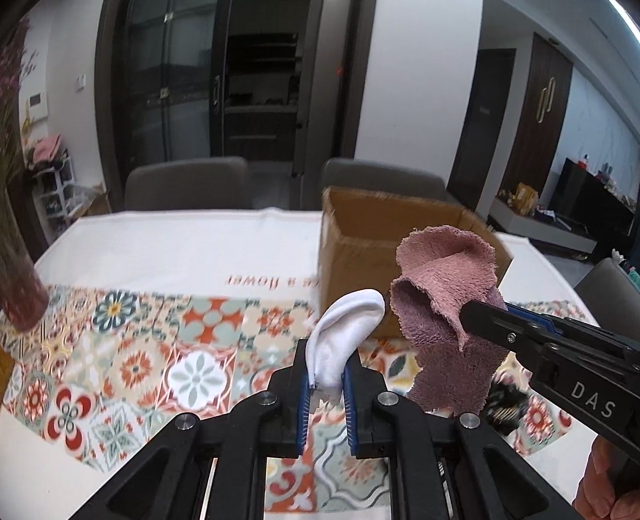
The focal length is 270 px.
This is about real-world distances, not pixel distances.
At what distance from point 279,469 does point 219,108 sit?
1.529 metres

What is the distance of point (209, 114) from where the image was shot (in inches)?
48.36

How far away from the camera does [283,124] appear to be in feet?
9.568

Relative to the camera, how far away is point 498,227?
221.7 cm

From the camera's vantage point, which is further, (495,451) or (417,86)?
(417,86)

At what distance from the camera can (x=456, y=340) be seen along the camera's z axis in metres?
0.126

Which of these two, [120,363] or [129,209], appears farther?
[129,209]

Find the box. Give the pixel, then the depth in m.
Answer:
(351, 263), 0.268 m

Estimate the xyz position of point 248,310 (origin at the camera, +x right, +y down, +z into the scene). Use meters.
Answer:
(-0.104, 0.071, 0.374)

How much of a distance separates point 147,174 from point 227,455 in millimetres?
749

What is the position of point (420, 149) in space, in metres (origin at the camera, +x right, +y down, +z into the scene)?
(0.548, -0.622, 1.318)

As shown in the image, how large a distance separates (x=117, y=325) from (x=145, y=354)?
8.6 centimetres

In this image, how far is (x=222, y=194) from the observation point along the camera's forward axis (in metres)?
0.636

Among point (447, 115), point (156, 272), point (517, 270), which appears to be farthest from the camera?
point (447, 115)

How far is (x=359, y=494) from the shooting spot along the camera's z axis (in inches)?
7.20

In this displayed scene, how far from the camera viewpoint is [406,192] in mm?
696

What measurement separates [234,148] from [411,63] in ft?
8.385

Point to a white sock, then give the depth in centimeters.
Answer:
(343,337), 9.8 centimeters

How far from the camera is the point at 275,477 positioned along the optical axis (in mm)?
194
